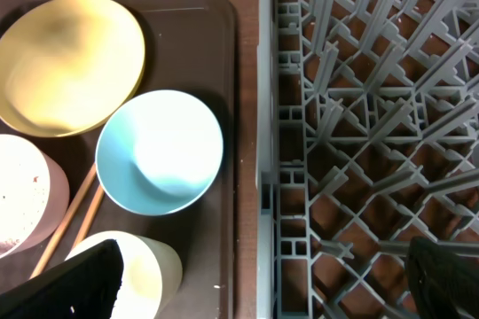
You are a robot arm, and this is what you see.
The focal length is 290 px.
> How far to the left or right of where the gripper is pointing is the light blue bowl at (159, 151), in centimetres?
left 10.6 cm
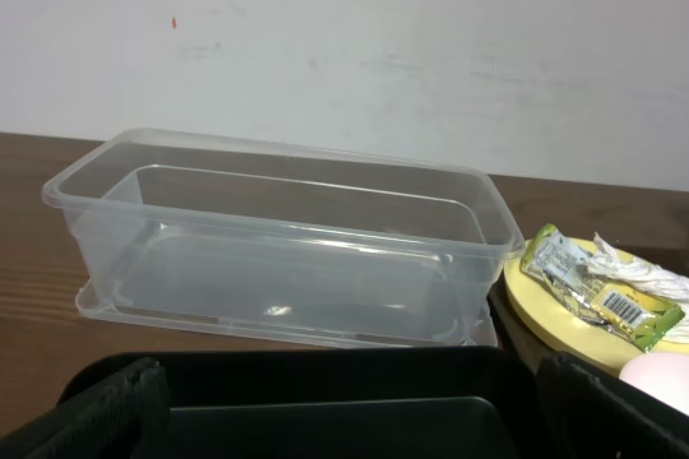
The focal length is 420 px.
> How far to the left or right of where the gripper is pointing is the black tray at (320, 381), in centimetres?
left 1.8 cm
